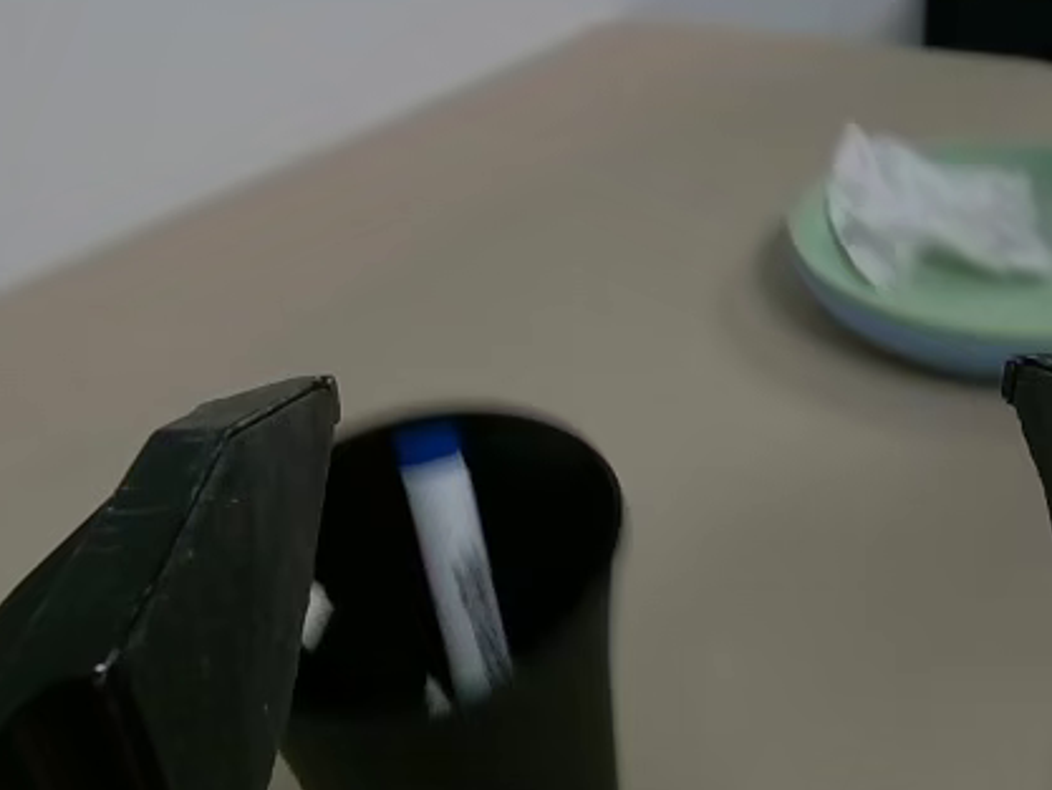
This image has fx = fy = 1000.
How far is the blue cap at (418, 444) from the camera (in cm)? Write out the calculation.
Actual size ≈ 1.3 cm
Endpoints: (398, 450), (456, 435)
Size in the image = √((456 − 398)² + (450 − 435)²) = 60 px
Depth = focal length × actual size / size in the image = 1000 × 1.3 / 60 = 21.7 cm
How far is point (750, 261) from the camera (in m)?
0.487
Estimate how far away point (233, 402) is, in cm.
9.2
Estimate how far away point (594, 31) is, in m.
0.845
